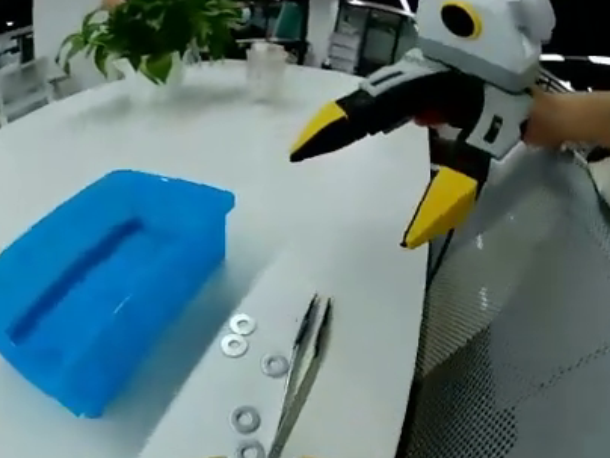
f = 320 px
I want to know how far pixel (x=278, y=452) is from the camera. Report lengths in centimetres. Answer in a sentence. In camera coordinates, pixel (x=278, y=452) has a depth of 12.7cm.
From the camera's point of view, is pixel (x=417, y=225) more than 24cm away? no
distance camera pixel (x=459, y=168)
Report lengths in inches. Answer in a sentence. The z-distance from the camera to pixel (x=459, y=168) is 6.1in.
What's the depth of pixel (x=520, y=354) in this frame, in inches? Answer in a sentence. From where the picture was taken, pixel (x=520, y=354) is about 6.9in away.
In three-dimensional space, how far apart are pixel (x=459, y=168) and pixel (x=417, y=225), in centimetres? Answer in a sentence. The segment joining pixel (x=459, y=168) and pixel (x=417, y=225) has a length of 4.3cm.
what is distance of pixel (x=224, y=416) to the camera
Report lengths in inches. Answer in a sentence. Looking through the camera, pixel (x=224, y=416) is about 5.5in away.
